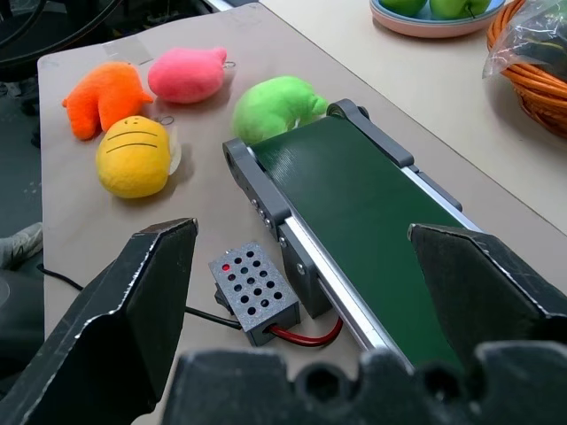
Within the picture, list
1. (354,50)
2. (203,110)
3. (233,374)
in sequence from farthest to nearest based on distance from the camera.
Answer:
(354,50), (203,110), (233,374)

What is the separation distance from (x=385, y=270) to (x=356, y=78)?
329 millimetres

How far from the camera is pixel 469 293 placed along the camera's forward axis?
0.075m

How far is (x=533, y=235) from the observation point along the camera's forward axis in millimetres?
277

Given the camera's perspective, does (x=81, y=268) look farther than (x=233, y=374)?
Yes

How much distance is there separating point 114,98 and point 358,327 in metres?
0.365

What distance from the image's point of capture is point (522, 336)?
2.39 inches

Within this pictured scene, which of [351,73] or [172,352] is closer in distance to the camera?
[172,352]

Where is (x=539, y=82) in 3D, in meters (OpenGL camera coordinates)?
(0.226, 0.112, -0.301)

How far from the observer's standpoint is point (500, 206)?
0.978ft

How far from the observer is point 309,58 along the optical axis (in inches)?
19.38

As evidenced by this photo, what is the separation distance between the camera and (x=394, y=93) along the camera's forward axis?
1.385 ft

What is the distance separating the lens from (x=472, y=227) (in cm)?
21.3

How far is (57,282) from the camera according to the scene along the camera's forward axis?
28.1 cm

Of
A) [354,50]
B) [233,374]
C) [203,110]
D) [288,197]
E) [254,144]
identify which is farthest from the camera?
[354,50]

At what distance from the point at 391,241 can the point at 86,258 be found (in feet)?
0.808

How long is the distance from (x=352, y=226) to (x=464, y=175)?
17.0cm

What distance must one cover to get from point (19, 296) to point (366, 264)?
379mm

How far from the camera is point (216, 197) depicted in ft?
1.082

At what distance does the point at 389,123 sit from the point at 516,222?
16.3cm

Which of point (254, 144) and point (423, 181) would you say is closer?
point (423, 181)

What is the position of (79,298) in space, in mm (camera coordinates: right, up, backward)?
(-35, -15, -61)

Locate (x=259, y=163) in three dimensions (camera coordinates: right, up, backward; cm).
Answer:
(-1.5, 3.7, -26.8)
